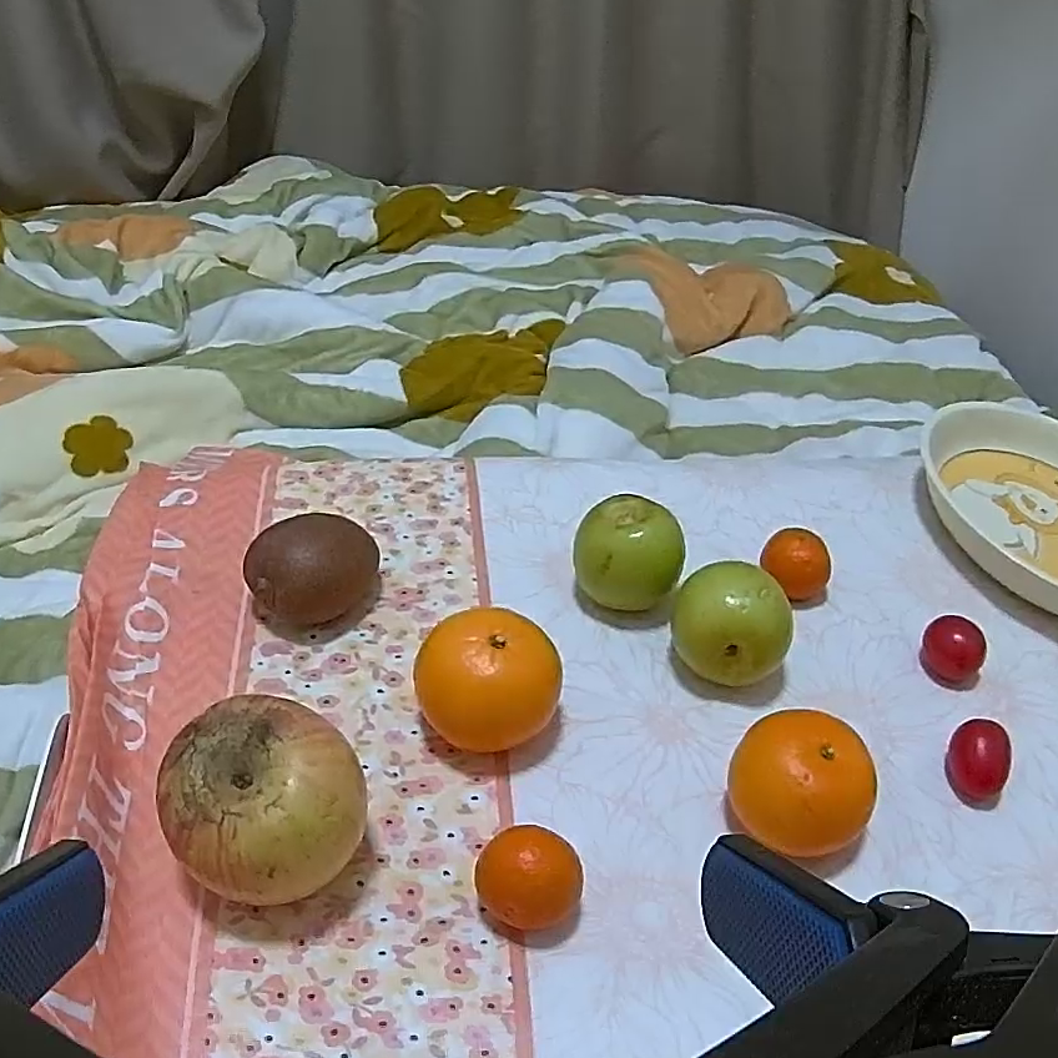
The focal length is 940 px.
How far should the jaws open to grab the large yellowish apple at (263,800)? Report lengths in inches. Answer: 2.6 in.
Distance of the bowl at (1032,495) relative to the large yellowish apple at (263,800)? Report lengths in inches. Answer: 19.8 in.
